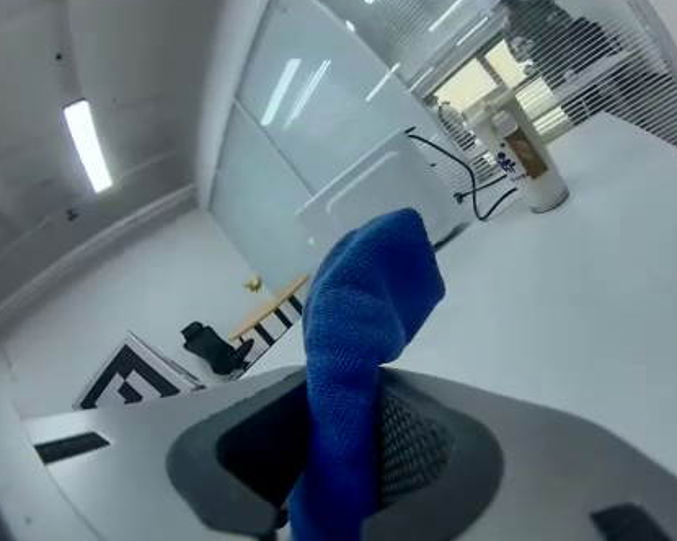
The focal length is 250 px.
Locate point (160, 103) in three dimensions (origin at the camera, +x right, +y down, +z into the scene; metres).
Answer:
(-2.129, -1.929, 2.158)

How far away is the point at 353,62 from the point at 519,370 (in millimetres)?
1499

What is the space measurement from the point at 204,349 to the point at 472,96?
11.837ft

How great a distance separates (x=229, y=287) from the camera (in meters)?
3.501

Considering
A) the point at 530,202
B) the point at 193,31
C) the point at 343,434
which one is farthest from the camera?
the point at 193,31

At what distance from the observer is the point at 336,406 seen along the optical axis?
82 mm

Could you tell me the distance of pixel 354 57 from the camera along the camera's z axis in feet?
3.411

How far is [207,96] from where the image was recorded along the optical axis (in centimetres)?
191.9

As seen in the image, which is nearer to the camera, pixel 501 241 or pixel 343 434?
pixel 343 434

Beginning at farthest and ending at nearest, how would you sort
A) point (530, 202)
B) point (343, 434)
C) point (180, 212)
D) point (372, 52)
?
point (180, 212), point (372, 52), point (530, 202), point (343, 434)

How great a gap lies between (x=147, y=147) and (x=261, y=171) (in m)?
1.982

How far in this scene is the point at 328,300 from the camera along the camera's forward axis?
0.283ft

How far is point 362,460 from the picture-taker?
8.1 cm

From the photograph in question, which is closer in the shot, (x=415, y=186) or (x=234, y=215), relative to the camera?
(x=415, y=186)

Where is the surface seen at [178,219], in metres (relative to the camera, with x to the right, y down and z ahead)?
(-2.447, -0.743, 3.334)

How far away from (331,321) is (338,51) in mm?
1562

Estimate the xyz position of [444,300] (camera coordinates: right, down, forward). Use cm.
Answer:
(14.8, 4.4, 33.1)

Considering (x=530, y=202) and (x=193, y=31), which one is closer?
(x=530, y=202)

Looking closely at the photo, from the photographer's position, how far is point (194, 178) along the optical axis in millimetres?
3114

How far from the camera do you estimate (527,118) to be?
0.808 ft

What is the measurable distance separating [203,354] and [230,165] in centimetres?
236.1

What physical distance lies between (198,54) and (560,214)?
2.896 m

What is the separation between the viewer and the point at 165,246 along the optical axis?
319.2 centimetres
